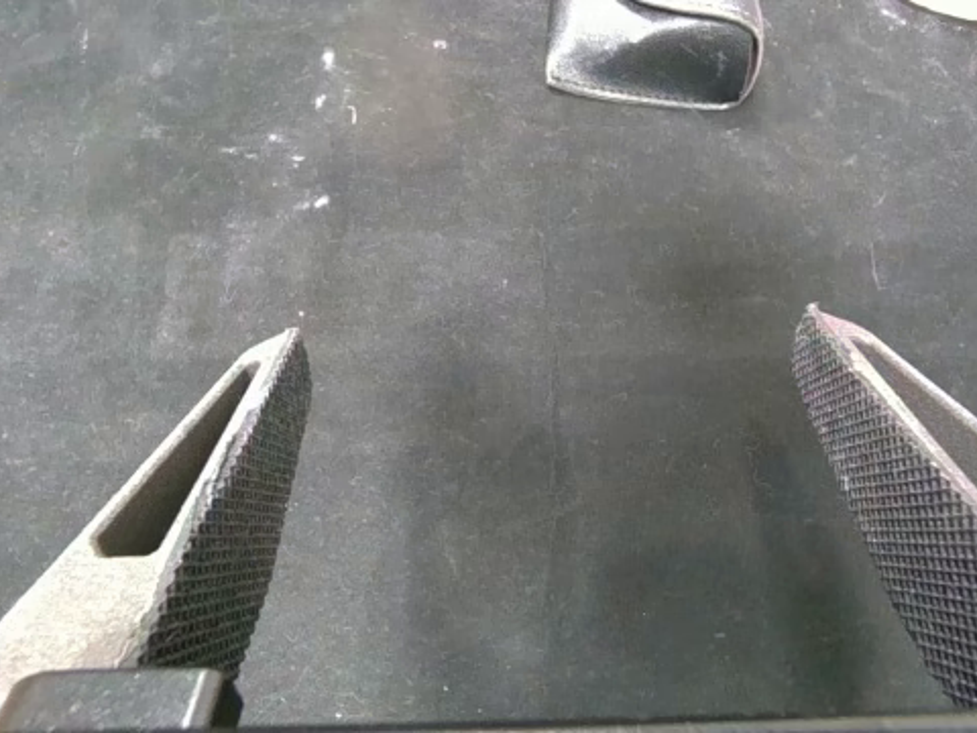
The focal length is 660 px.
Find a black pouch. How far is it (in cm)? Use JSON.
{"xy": [656, 49], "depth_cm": 24.4}
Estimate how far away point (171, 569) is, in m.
0.074
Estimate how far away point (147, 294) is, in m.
0.213
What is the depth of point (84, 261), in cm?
21.7
